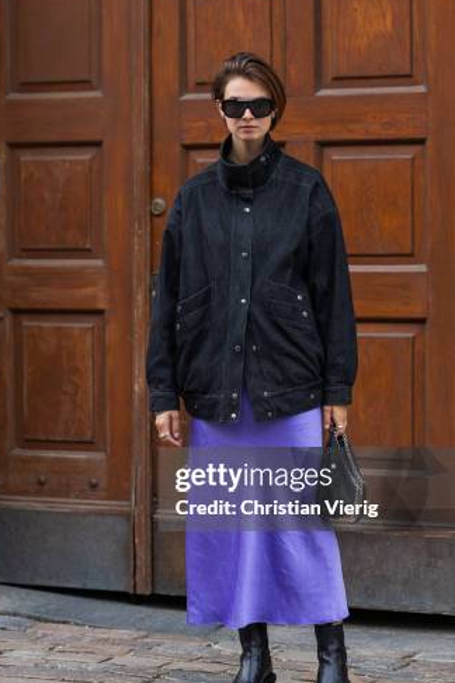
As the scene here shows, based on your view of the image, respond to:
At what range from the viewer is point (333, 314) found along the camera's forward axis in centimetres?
597

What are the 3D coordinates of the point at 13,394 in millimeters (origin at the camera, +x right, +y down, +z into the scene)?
(-874, 215, 7979)

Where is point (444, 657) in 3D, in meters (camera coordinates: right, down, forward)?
(0.77, 1.11, 6.91)

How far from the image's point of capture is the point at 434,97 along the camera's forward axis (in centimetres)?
723

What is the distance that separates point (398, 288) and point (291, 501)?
1.53m

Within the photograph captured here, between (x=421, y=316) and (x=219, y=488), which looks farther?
(x=421, y=316)

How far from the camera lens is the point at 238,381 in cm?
593

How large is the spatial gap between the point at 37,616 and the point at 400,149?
2.27m

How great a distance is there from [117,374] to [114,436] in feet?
0.81

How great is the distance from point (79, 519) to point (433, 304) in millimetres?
1695

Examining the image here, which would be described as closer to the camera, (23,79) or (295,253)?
(295,253)

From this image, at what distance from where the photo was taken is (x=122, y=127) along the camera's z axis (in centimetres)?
772

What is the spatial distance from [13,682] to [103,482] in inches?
57.5

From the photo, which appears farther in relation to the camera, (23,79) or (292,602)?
(23,79)

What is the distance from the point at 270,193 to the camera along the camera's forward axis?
6.02 meters

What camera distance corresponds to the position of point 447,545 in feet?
23.8

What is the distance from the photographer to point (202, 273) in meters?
6.02

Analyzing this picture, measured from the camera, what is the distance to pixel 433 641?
7.17m

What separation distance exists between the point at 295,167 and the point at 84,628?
225 centimetres

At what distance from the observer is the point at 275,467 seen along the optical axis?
19.7ft

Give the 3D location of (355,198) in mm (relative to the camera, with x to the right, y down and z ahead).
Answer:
(483, -536, 7353)
